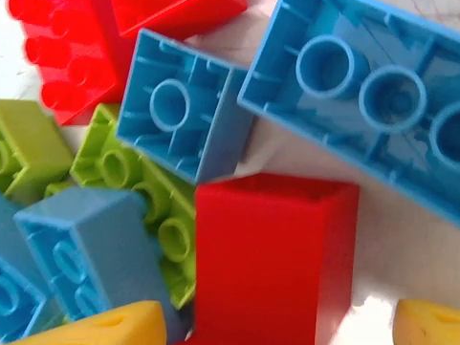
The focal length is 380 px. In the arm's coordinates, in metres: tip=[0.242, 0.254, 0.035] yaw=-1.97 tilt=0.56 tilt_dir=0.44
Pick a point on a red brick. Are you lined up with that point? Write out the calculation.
Red brick: pixel (272, 268)
Where the gripper would land: (277, 319)
Gap right in the image ≈ 0.003 m
Gap up in the image ≈ 0.016 m
Image right, in the arm's axes = (cos(yaw), sin(yaw)) = (cos(-1.97), sin(-1.97)) = (-0.389, -0.921)
Image up, in the arm's axes = (-sin(yaw), cos(yaw)) = (0.921, -0.389)
Move = gap right × image right + gap up × image up = 0.003 × (-0.389, -0.921) + 0.016 × (0.921, -0.389) = (0.014, -0.009) m
Target = tip + move = (0.242, 0.254) + (0.014, -0.009) = (0.256, 0.245) m
Length of the move = √(0.014² + (-0.009)²) = 0.017 m
Lined up (within 0.02 m)? 0.017 < 0.02, so yes
